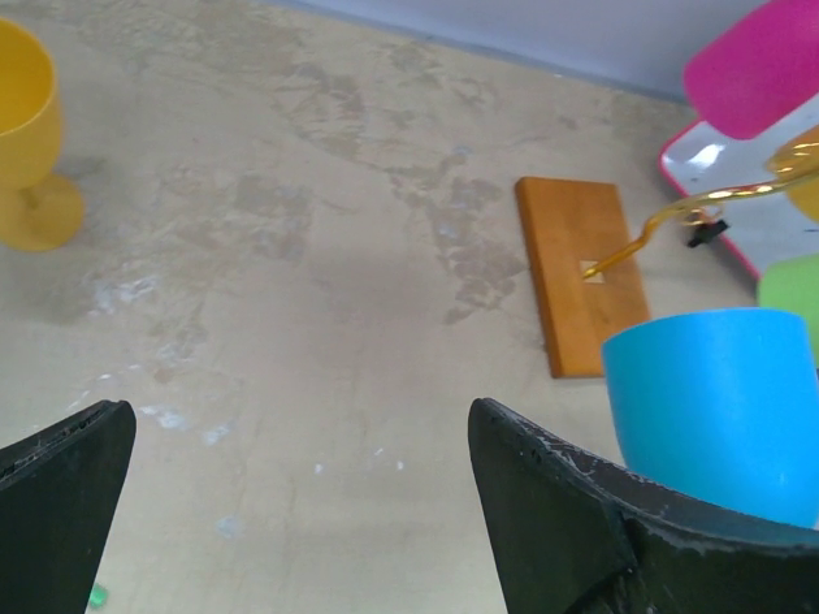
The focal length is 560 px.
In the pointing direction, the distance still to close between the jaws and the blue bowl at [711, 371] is 0.06 m.
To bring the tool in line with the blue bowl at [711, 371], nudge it right.
